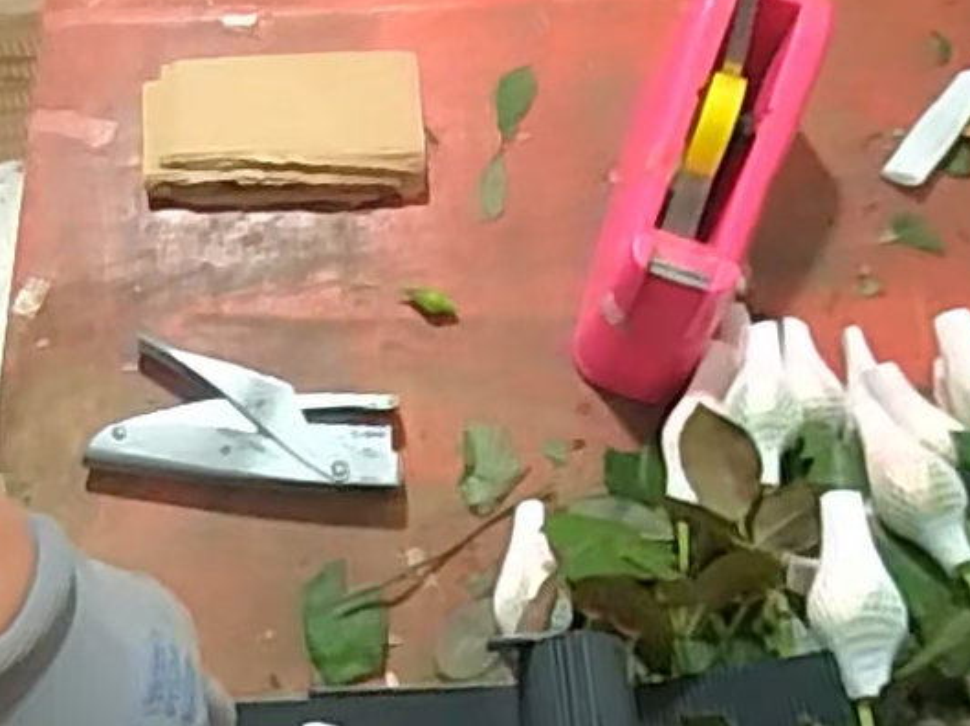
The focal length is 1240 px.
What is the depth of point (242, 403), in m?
0.608
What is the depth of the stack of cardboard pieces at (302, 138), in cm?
68.9
